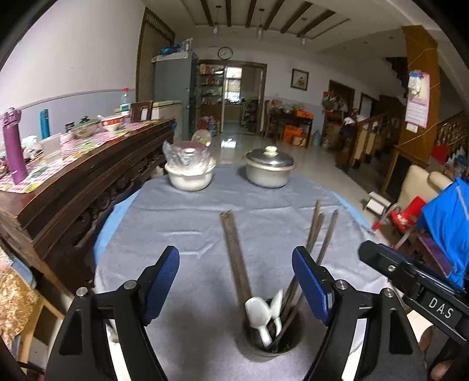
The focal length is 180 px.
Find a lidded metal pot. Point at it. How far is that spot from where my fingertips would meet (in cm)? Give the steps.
Where the fingertips would meet: pixel (233, 248), depth ≈ 13.1 cm
Lidded metal pot: pixel (270, 168), depth ≈ 63.3 cm
Ahead = object depth − fingertip depth = 63.3 − 13.1 = 50.2 cm
Right of the fingertips ≈ 12.9 cm
Down from the fingertips ≈ -15.2 cm
Straight-line distance = √(ahead² + right² + down²) = √(50.2² + 12.9² + (-15.2)²) = 54.0 cm
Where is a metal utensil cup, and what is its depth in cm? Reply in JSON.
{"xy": [270, 341], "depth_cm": 19.4}
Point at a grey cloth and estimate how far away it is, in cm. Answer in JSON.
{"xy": [182, 222], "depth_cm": 48.4}
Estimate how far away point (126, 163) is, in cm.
54.0
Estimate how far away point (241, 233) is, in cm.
46.7
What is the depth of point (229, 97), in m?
4.418
